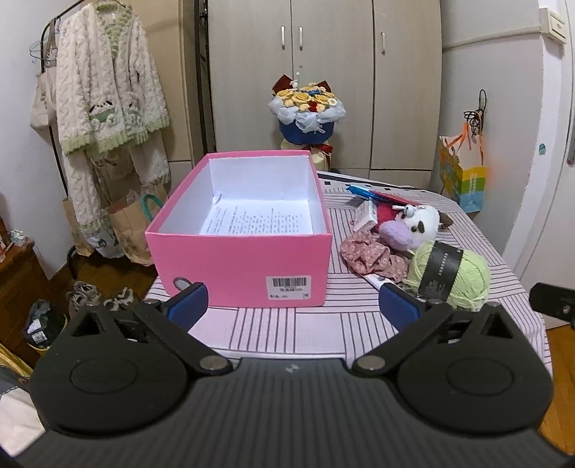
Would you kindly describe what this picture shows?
A black two-fingered gripper faces a table holding a pink open box and a cluster of assorted items, with clothes on a rack to the left and tall cabinets behind.
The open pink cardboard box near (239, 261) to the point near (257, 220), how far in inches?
around 8.6 inches
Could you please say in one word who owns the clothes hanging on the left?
Unknown
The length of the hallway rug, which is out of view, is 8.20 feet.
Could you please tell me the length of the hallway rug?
The hallway rug is 8.20 feet long.
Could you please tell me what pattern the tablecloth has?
The tablecloth has a pattern of thin stripes.
